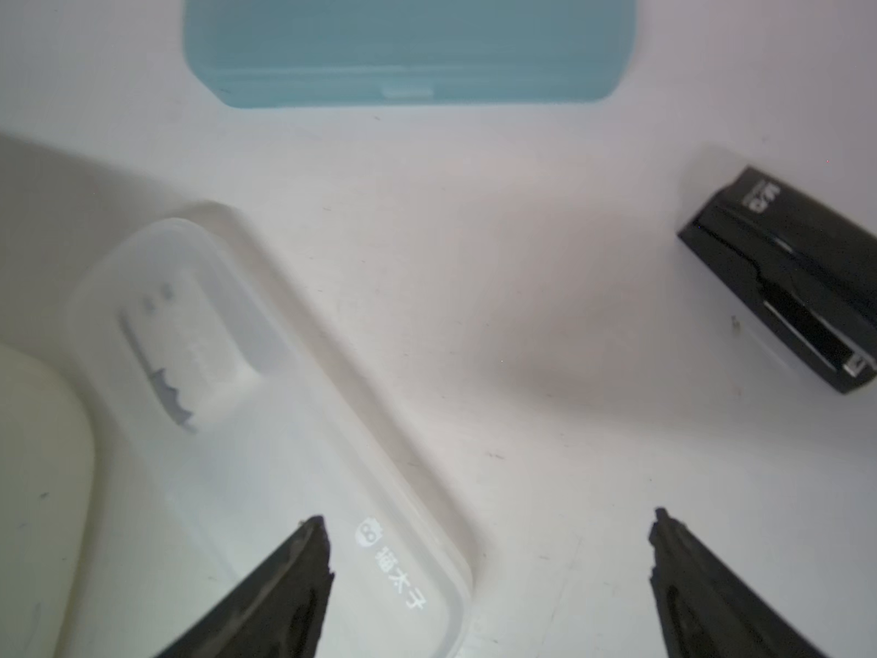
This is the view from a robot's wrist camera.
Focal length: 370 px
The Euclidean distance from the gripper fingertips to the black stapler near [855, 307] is 16.1 centimeters.
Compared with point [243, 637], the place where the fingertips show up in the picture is higher.
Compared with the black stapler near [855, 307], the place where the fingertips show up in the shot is lower.
